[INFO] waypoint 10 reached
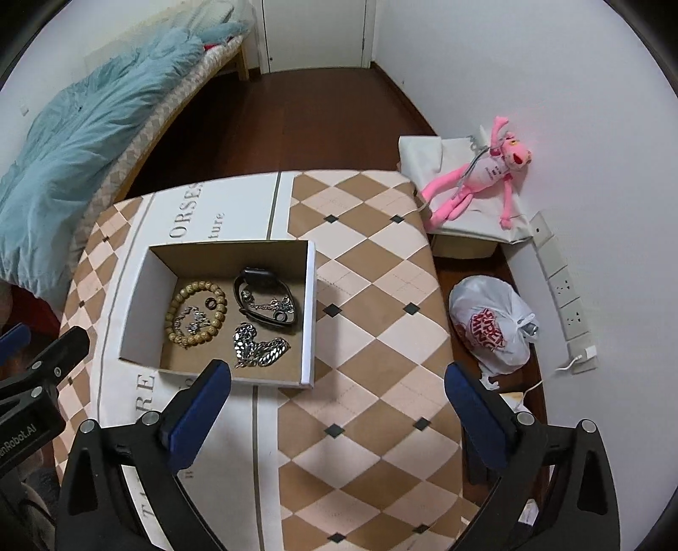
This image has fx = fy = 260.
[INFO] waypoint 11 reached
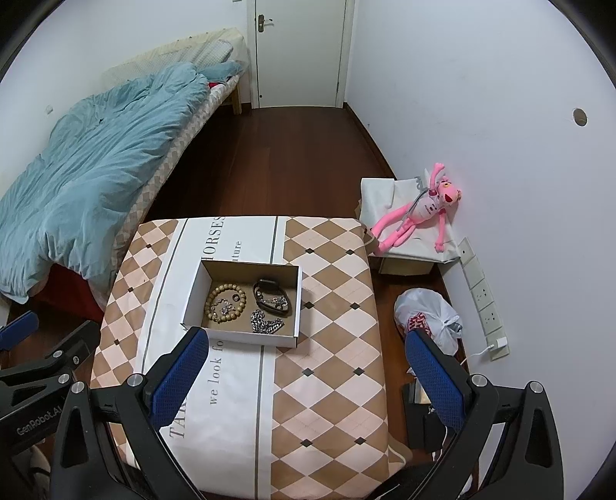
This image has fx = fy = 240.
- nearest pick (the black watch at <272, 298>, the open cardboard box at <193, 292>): open cardboard box
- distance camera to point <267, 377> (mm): 342
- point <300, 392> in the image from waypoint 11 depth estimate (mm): 330
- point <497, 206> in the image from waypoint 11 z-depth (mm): 535
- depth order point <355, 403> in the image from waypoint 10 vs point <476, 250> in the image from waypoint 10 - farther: point <476, 250> in the image from waypoint 10
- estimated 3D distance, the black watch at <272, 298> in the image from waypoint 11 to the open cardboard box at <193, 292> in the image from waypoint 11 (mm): 140
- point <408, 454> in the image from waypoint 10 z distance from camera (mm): 203
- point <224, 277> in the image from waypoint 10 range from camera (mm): 268
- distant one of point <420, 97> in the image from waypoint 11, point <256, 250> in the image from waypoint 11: point <420, 97> in the image from waypoint 11
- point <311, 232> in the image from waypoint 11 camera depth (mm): 511
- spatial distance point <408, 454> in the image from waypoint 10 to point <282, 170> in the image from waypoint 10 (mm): 1063
